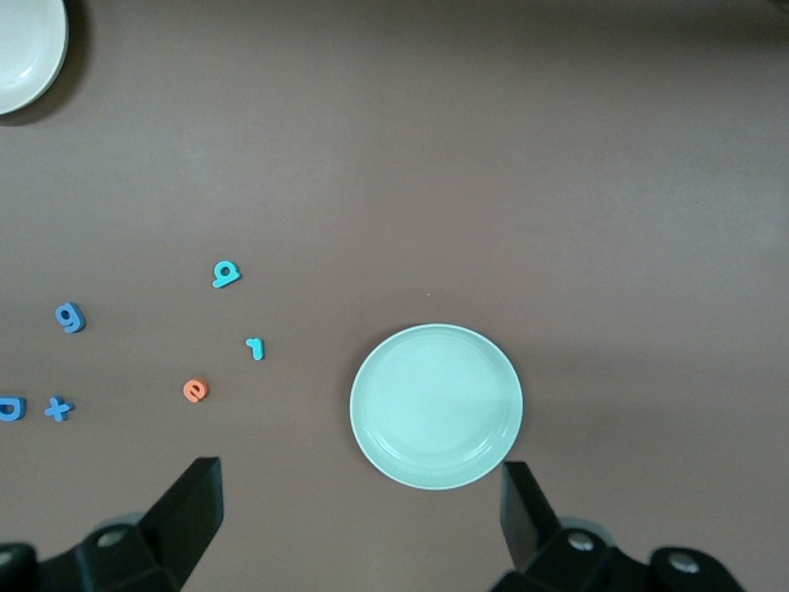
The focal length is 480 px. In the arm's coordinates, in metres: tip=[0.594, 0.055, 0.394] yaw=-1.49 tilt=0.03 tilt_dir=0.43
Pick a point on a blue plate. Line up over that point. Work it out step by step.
Blue plate: pixel (437, 395)
Going straight down, the gripper lands at: (388, 318)
Error right in the picture ≈ 0.057 m
Error up in the picture ≈ -0.093 m
Picture right, in the arm's axes = (cos(yaw), sin(yaw)) = (cos(-1.49), sin(-1.49)) = (0.081, -0.997)
Picture up, in the arm's axes = (-sin(yaw), cos(yaw)) = (0.997, 0.081)
Move = error right × picture right + error up × picture up = 0.057 × (0.081, -0.997) + (-0.093) × (0.997, 0.081) = (-0.088, -0.064) m
Target = tip + move = (0.594, 0.055) + (-0.088, -0.064) = (0.506, -0.009) m
Length of the move = √((-0.088)² + (-0.064)²) = 0.109 m
Lined up before the move (within 0.02 m)? 0.109 ≥ 0.02, so no
